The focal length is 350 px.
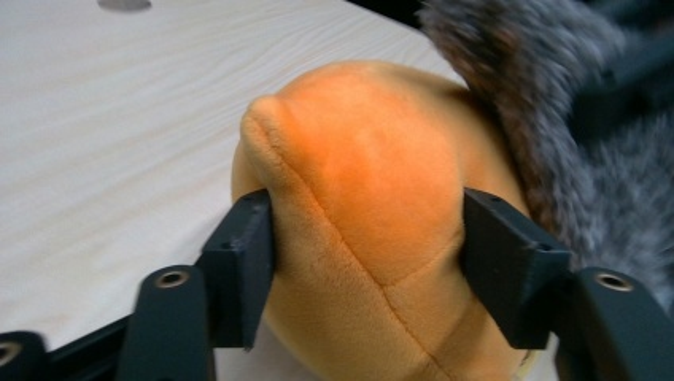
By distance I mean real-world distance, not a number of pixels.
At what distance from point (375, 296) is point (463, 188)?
37mm

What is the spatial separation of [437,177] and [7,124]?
0.871 feet

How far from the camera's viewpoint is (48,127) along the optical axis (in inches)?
8.55

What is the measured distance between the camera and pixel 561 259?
0.067 m

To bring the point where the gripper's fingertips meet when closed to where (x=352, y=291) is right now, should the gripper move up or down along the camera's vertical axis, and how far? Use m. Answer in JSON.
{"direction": "down", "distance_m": 0.017}

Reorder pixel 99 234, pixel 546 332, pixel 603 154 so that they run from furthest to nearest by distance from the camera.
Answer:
1. pixel 99 234
2. pixel 603 154
3. pixel 546 332

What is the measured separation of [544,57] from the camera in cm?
9.1

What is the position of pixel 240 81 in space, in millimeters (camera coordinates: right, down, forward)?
(-82, -93, 292)

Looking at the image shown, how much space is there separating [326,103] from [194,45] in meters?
0.288

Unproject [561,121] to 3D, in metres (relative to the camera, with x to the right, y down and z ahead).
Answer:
(0.062, -0.019, 0.095)

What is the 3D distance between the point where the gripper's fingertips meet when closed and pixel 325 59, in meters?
0.272

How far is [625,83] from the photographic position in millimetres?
88

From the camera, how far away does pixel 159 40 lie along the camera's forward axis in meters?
0.317

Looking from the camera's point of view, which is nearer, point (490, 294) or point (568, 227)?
point (490, 294)

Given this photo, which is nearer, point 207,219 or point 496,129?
point 496,129

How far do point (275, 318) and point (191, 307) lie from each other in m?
0.044

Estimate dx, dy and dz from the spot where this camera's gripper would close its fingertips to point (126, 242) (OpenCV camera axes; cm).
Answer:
(-11.6, 1.8, 5.9)

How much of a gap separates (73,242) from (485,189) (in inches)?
7.35

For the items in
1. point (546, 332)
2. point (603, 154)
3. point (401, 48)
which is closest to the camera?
point (546, 332)

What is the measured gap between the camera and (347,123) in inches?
3.51

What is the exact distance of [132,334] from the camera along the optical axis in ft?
0.167

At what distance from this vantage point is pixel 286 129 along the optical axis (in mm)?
84

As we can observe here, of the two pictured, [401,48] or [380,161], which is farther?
[401,48]

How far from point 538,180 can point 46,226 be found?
21.8 cm

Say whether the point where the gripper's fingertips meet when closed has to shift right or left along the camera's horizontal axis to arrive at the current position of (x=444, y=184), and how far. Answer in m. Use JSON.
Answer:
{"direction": "right", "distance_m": 0.018}

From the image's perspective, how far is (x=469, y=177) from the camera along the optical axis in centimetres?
9.4

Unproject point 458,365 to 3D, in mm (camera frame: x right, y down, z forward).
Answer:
(31, 45, 87)
